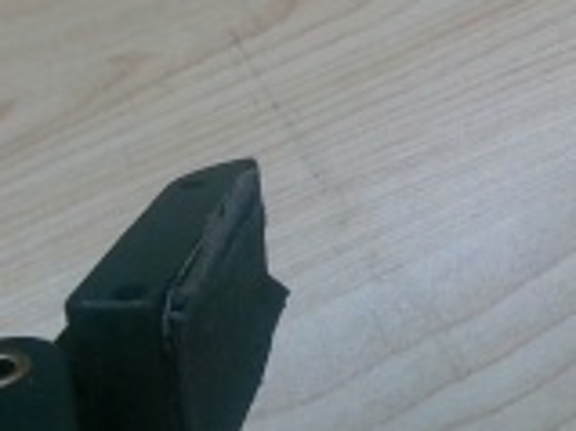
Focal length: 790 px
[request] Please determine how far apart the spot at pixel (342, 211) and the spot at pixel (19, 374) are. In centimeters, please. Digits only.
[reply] 12.4
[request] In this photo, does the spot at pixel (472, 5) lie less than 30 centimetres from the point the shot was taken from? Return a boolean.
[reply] true
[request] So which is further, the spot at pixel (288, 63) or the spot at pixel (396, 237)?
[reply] spot at pixel (288, 63)
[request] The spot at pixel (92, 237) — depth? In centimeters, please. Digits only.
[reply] 19.9
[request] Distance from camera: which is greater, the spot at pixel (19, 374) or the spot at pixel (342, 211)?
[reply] spot at pixel (342, 211)
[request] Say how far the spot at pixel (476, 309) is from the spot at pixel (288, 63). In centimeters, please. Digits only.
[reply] 9.0
